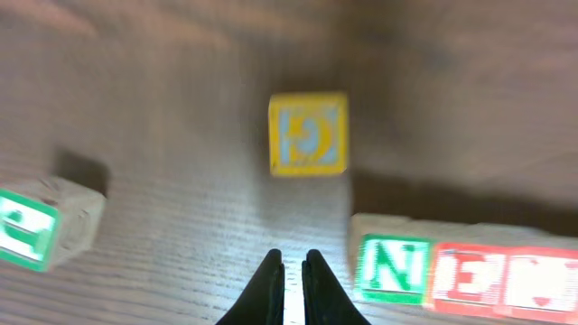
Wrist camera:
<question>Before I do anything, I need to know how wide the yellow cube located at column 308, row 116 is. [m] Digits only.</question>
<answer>0.031</answer>
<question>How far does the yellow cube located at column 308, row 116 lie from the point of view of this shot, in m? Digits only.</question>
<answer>0.116</answer>
